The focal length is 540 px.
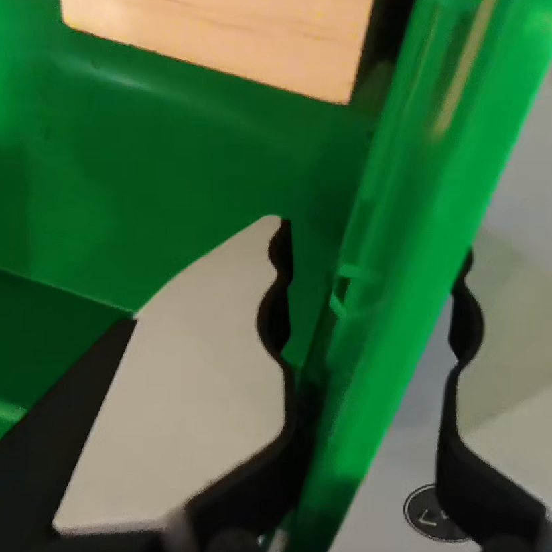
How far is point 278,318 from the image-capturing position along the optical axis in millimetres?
109

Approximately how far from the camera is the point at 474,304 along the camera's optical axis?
3.73 inches

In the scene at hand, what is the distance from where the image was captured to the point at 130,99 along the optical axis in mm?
158

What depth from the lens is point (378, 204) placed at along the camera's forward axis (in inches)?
3.48

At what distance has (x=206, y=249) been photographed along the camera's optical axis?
0.174m

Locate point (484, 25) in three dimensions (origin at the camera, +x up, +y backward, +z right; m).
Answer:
(0.026, -0.052, 0.022)

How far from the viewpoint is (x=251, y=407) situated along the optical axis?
8.0cm

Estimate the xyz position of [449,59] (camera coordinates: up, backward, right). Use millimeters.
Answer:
(29, -67, 23)

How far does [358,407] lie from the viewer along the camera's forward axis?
0.075 m

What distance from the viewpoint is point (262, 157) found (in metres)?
0.153

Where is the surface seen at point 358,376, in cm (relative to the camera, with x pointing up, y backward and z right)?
(-1.4, -7.4, 1.2)

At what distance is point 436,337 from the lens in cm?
17.1
